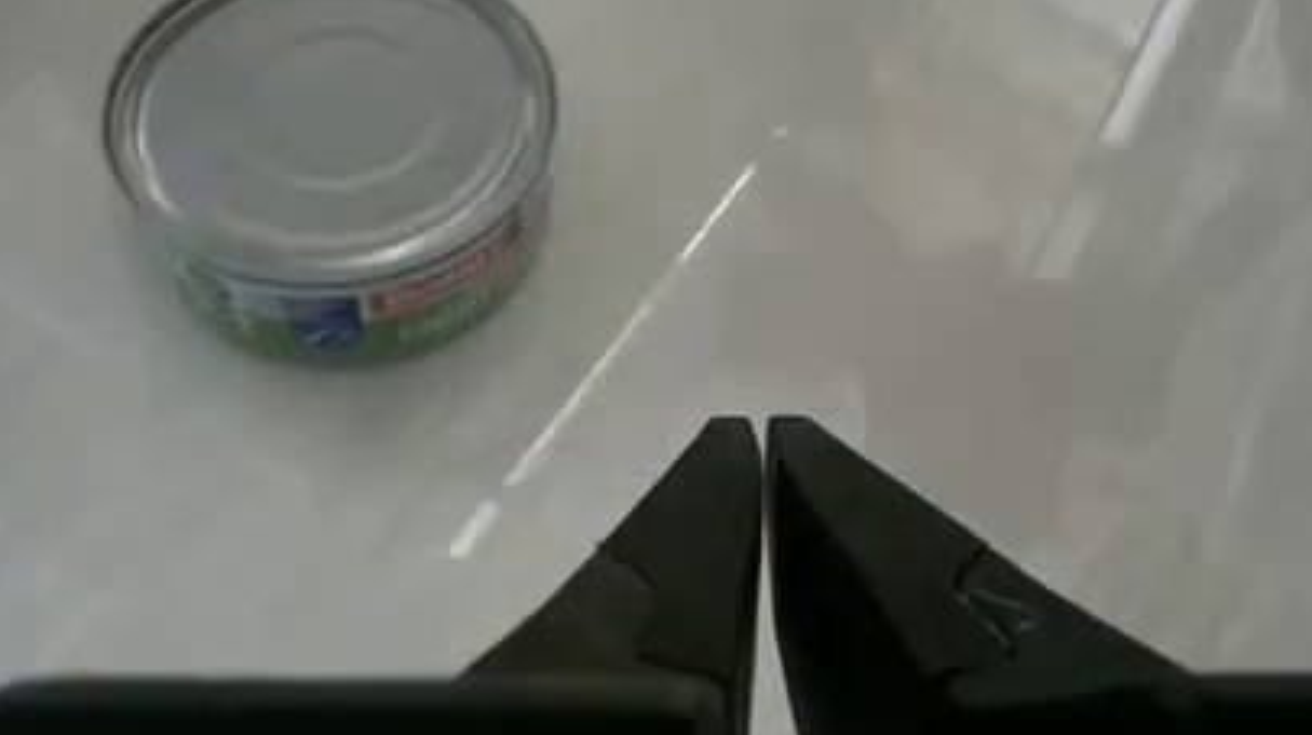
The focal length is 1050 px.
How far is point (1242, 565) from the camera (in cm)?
20.9
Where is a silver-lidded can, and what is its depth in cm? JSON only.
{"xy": [328, 105], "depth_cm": 19.8}
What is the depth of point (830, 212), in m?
0.244
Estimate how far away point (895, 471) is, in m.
0.211
